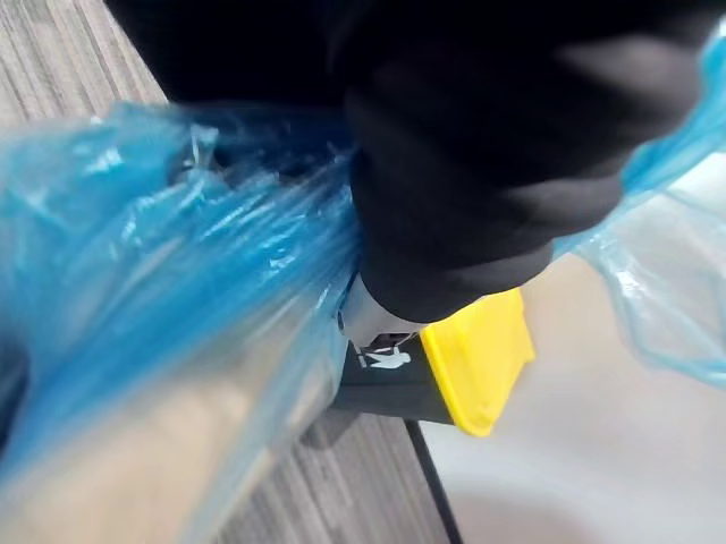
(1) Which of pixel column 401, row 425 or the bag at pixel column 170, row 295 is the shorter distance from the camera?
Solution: The bag at pixel column 170, row 295.
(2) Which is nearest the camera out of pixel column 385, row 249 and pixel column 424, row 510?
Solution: Pixel column 385, row 249.
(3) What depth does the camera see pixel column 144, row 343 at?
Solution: 12.9 cm.
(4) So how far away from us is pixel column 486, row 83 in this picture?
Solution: 4.3 cm.
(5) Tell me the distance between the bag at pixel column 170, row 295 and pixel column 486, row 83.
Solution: 11.9 cm.
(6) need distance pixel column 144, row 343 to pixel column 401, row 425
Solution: 99.4 cm.
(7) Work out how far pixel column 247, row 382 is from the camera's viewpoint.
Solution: 15.1 cm.
